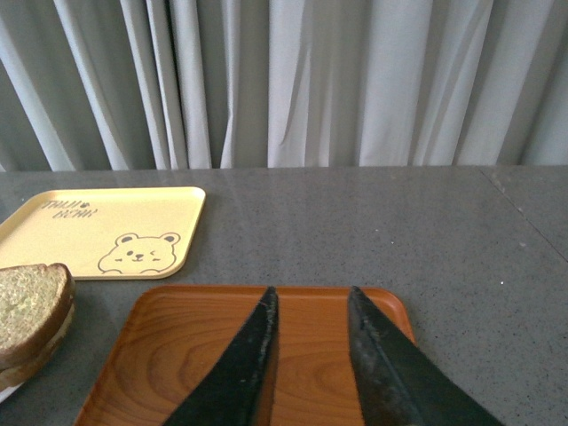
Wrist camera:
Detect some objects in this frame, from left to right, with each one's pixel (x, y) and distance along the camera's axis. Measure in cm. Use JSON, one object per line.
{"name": "sandwich", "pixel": [37, 304], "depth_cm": 31.6}
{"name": "gray curtain", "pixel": [85, 84], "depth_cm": 61.9}
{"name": "yellow tray", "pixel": [129, 232], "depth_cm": 53.6}
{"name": "brown wooden tray", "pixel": [171, 337], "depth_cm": 37.4}

